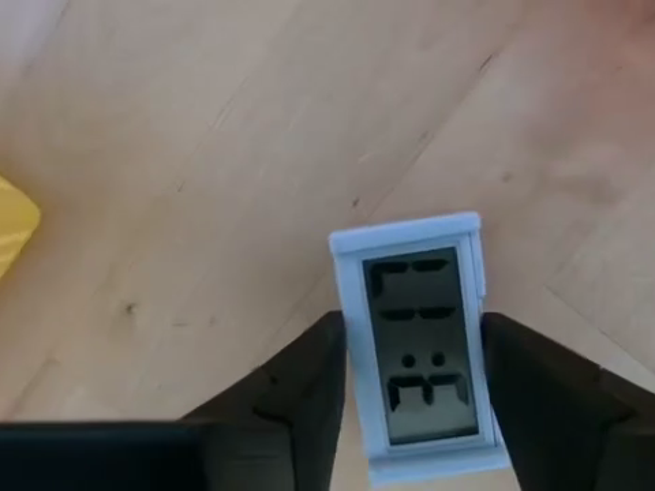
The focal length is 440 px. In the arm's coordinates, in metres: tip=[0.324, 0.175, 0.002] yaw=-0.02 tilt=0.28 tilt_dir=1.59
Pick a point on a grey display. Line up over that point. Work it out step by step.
Grey display: at (425, 347)
Going straight down, the gripper lands at: (413, 328)
Error right in the picture: about 0.003 m
Error up in the picture: about -0.004 m
Picture right, in the arm's axes = (cos(yaw), sin(yaw)) = (cos(-0.02), sin(-0.02)) = (1.000, -0.020)
Picture up, in the arm's axes = (-sin(yaw), cos(yaw)) = (0.020, 1.000)
Move = error right * picture right + error up * picture up = 0.003 * (1.000, -0.020) + (-0.004) * (0.020, 1.000) = (0.003, -0.004) m
Target = tip + move = (0.324, 0.175) + (0.003, -0.004) = (0.327, 0.171) m
Length of the move = sqrt(0.003^2 + (-0.004)^2) = 0.005 m
Lined up before the move (within 0.02 m)? 0.005 < 0.02, so yes
